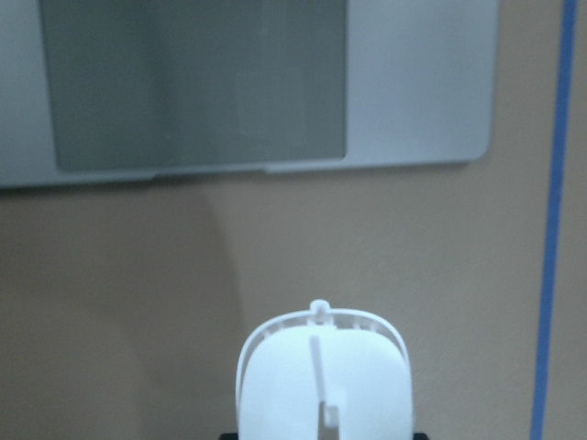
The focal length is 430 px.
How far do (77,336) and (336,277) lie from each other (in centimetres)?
13.8

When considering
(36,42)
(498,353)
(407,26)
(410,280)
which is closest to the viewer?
(36,42)

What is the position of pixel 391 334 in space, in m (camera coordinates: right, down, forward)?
(0.058, 0.067, 0.255)

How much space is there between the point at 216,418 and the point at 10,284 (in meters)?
0.128

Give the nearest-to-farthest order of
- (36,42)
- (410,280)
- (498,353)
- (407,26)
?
1. (36,42)
2. (407,26)
3. (410,280)
4. (498,353)

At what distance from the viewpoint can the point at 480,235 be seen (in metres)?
0.257

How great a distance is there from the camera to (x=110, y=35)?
0.189 metres

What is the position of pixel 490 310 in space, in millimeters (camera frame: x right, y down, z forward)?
(124, 56, 269)

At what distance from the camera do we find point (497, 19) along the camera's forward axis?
23.0 centimetres

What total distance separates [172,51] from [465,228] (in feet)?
0.615

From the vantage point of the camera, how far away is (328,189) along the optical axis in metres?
0.231

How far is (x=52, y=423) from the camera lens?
22.0cm

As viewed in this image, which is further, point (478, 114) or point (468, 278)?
point (468, 278)

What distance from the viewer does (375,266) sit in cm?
24.5

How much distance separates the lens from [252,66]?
0.675ft

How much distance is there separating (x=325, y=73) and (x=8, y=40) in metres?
0.142

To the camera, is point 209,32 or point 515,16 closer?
point 209,32

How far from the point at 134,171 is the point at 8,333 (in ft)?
0.331

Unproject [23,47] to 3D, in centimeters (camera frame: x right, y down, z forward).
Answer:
(-11.7, -7.6, 18.3)

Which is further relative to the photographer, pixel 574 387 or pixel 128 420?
pixel 574 387

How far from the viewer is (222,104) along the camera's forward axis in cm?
20.6

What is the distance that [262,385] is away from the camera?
145mm

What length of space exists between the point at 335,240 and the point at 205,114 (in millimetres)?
96
